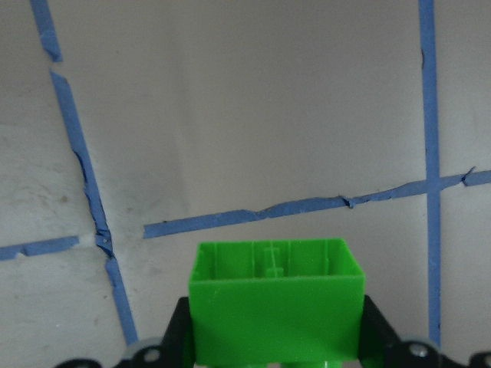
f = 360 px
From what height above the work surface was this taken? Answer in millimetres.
241
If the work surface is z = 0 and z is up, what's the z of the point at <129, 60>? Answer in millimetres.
0
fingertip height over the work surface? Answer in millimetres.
101
